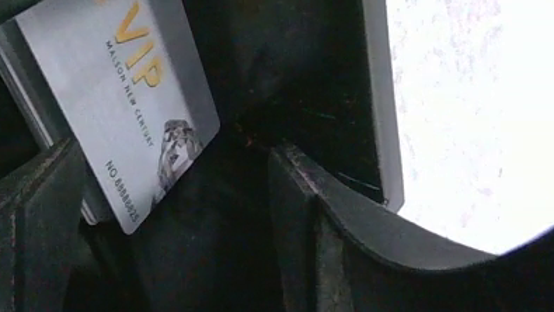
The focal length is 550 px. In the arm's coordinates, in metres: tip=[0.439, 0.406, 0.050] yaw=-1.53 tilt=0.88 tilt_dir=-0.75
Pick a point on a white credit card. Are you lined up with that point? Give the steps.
White credit card: at (110, 41)
Going straight down, the gripper lands at: (127, 116)
Error right in the image ≈ -0.006 m
Error up in the image ≈ 0.024 m
Image right, in the arm's axes = (cos(yaw), sin(yaw)) = (cos(-1.53), sin(-1.53)) = (0.041, -0.999)
Image up, in the arm's axes = (-sin(yaw), cos(yaw)) = (0.999, 0.041)
Move = error right × image right + error up × image up = -0.006 × (0.041, -0.999) + 0.024 × (0.999, 0.041) = (0.024, 0.007) m
Goal = tip + move = (0.439, 0.406) + (0.024, 0.007) = (0.463, 0.413) m
Distance to move = √(0.024² + 0.007²) = 0.025 m
Lined up (within 0.02 m)? 0.025 ≥ 0.02, so no
